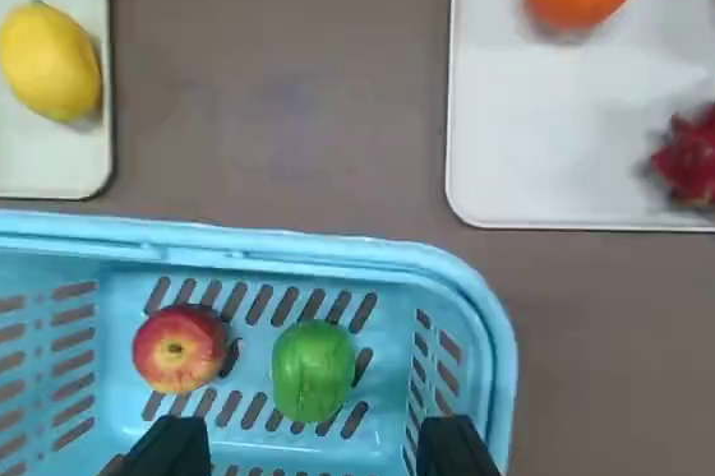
Suppose the lemon leans over sideways onto the green apple @ column 312, row 369. Which side of the lemon should be propped, left or right, camera's view? -> Right
In a Cartesian frame with y pointing up over the image, would subtracting the y of the lemon from the y of the green apple @ column 312, row 369 give a positive or negative number? -> Negative
If the green apple @ column 312, row 369 started tipping sideways toward the lemon, which side of the green apple @ column 312, row 369, left or right as the camera sees it, would need a brace? -> Left
